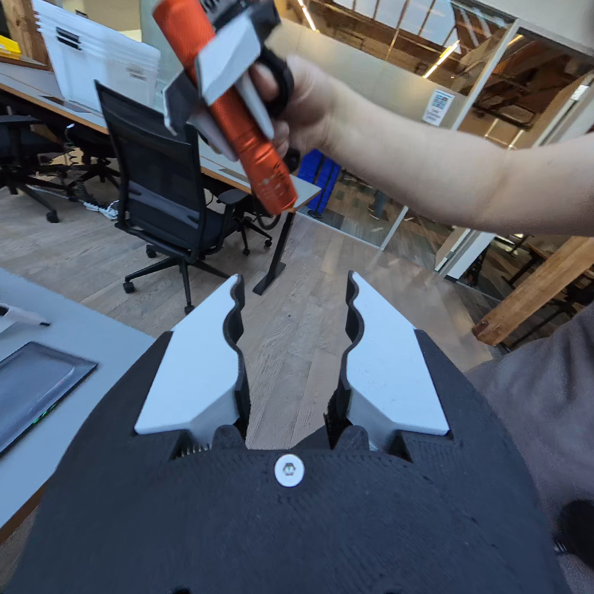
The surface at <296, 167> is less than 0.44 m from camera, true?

Yes.

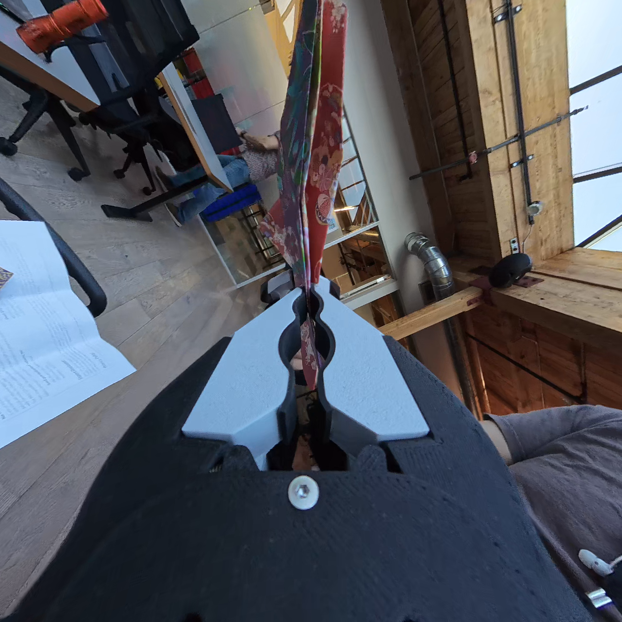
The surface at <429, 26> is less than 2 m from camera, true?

No.

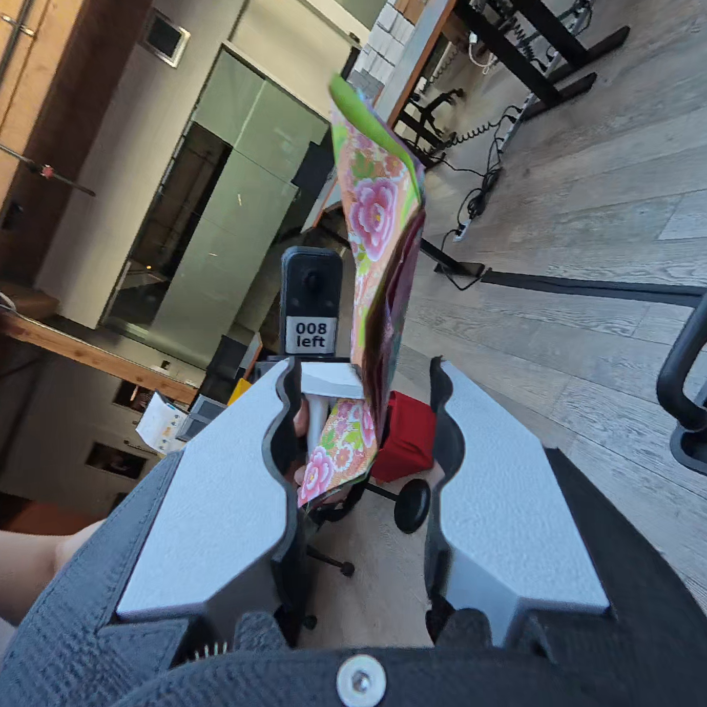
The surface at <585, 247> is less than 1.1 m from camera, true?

No.

